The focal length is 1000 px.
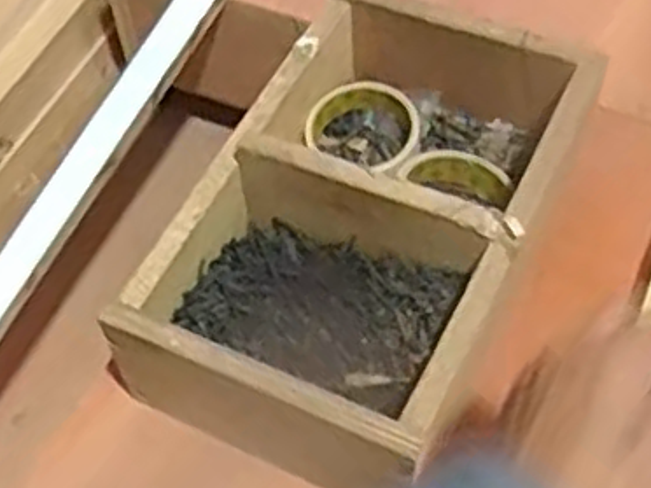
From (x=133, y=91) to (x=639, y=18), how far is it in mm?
452

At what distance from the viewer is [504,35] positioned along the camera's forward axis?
743 millimetres

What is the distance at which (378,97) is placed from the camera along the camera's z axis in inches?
31.62

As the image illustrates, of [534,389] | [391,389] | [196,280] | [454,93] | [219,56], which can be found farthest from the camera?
[219,56]

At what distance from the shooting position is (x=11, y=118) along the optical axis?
105.3cm

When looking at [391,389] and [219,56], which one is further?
[219,56]

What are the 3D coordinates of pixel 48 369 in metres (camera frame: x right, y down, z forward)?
(-0.284, 0.129, 1.013)

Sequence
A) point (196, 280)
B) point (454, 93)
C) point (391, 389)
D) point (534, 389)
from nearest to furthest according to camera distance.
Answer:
point (534, 389) → point (391, 389) → point (196, 280) → point (454, 93)

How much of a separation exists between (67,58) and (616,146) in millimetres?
600

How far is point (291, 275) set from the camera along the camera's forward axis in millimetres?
699

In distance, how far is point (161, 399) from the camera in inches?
28.05

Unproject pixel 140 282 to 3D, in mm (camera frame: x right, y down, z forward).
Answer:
(-120, 25, 649)

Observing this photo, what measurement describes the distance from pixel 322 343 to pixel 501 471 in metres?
0.27

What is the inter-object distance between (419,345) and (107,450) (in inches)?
9.45

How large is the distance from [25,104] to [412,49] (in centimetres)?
47.4

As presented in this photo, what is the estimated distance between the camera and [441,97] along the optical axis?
81.0 cm

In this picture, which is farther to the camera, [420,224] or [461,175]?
[461,175]

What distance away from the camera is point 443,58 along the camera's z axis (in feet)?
2.57

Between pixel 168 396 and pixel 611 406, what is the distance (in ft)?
1.25

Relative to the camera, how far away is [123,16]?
3.673 ft

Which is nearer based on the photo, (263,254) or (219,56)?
(263,254)

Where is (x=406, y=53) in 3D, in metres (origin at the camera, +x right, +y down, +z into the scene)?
(0.064, -0.150, 0.799)

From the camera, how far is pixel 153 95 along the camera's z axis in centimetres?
89.5
